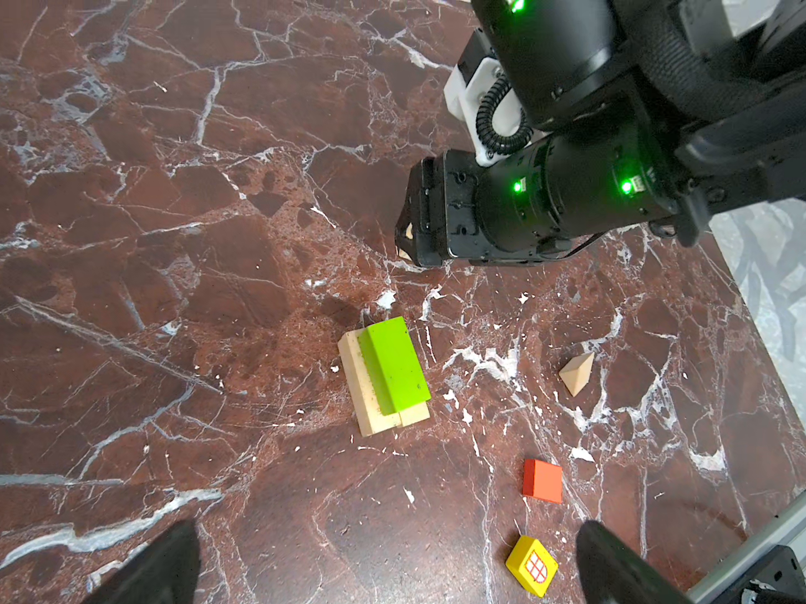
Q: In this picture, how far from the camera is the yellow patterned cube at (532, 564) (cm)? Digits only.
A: 30.5
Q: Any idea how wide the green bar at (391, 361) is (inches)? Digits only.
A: 1.5
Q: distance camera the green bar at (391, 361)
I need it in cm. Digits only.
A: 26.5
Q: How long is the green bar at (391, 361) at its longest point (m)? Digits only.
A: 0.060
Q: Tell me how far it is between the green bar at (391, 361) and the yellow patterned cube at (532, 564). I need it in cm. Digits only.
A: 20.0
